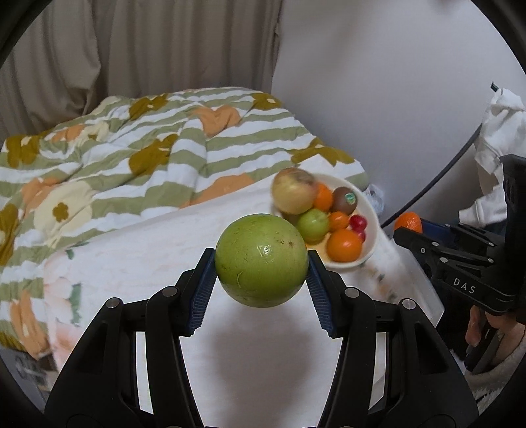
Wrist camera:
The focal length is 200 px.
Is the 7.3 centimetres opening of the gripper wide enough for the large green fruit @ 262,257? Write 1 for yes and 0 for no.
1
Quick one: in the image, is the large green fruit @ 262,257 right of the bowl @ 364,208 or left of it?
Left.
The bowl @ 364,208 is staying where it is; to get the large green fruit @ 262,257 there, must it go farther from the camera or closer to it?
Farther.
